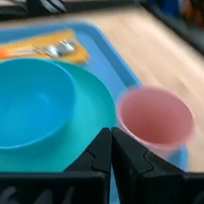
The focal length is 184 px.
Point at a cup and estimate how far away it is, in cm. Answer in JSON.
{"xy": [156, 119], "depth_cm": 23.0}
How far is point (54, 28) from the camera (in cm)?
46.7
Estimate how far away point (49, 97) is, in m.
0.290
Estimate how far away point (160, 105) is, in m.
0.223
